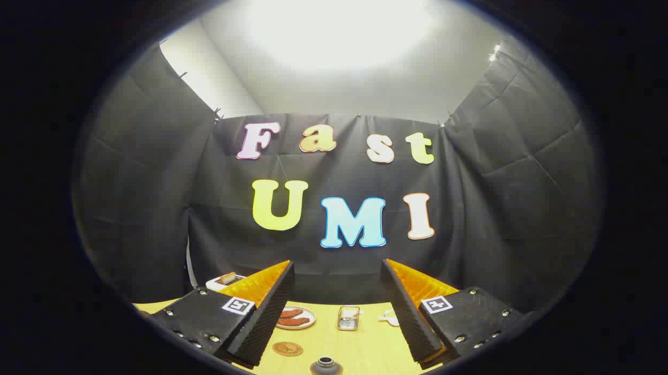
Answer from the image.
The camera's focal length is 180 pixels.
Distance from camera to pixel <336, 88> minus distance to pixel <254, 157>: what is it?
about 1.439 metres

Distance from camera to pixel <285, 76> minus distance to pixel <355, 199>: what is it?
about 1.468 metres

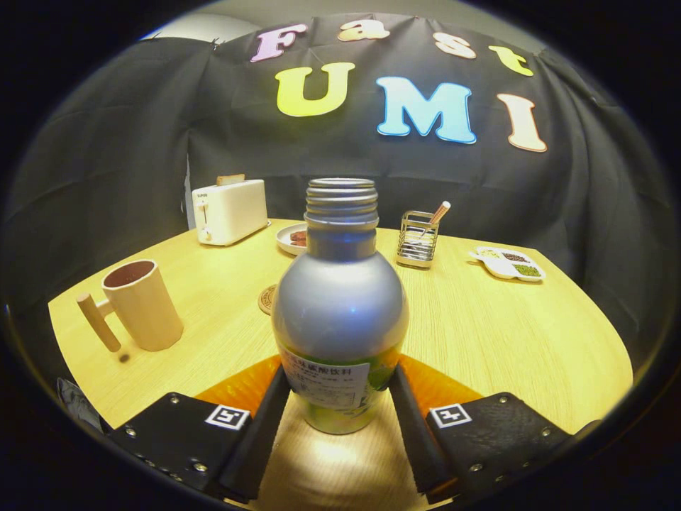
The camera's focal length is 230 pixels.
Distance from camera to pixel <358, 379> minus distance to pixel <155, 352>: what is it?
about -0.105 metres

